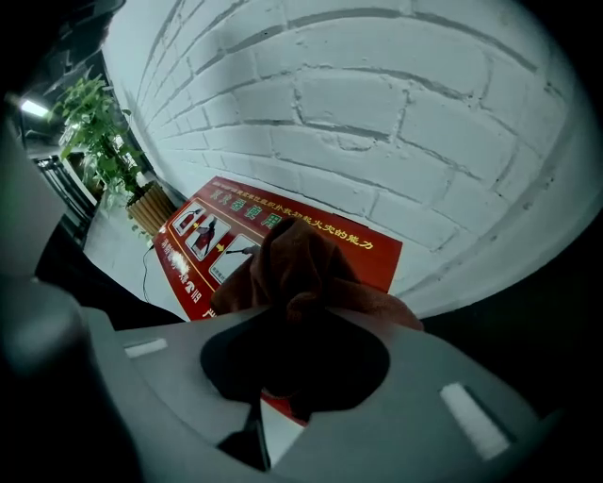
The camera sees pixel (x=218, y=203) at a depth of 207 millimetres.
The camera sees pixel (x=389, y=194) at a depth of 161 millimetres.
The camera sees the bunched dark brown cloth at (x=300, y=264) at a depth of 104 millimetres.
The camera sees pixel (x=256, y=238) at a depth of 158 millimetres.
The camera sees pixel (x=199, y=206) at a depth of 216 millimetres.
